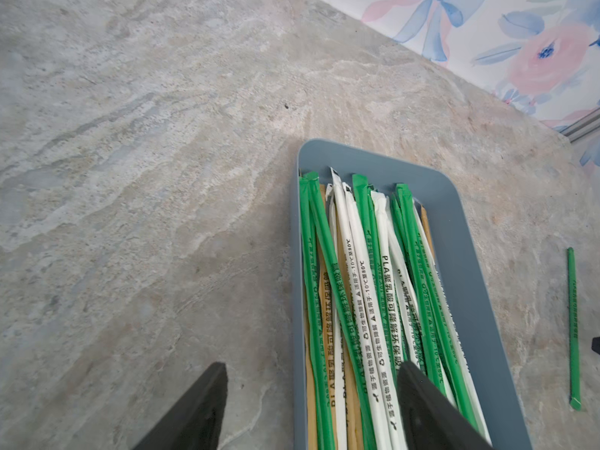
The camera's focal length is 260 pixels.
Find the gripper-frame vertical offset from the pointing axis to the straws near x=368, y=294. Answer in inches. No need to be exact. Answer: Down 2 inches.
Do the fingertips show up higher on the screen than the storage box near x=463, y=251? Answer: No.
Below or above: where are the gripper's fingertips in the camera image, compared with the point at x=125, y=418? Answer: Above.
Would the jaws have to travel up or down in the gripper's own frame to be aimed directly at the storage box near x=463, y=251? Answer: Down.
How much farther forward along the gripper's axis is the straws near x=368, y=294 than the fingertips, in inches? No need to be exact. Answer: 4 inches.
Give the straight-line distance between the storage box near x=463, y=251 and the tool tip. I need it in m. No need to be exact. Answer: 0.22 meters.
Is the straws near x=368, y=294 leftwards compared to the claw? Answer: No.
